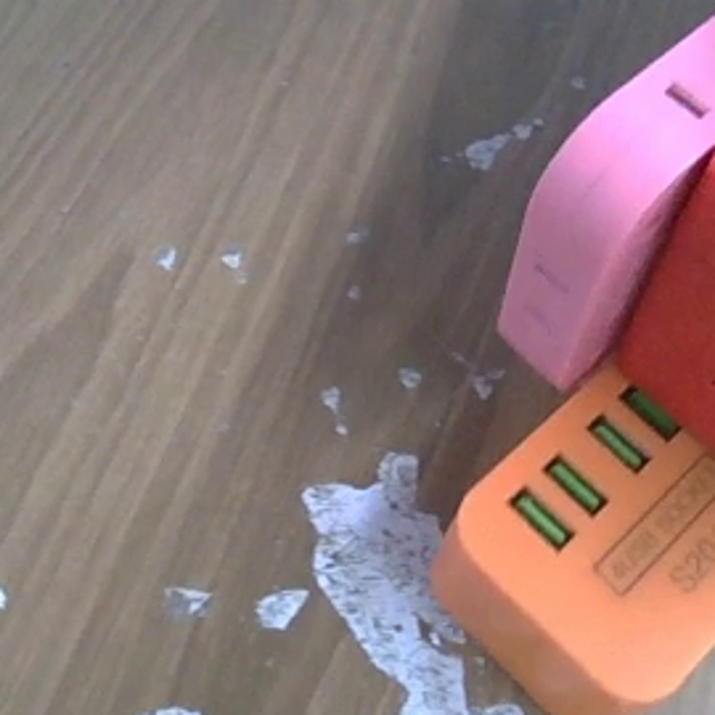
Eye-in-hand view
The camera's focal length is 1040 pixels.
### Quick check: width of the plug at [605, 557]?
roughly 1.8 inches

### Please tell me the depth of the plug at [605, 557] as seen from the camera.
roughly 6.9 inches

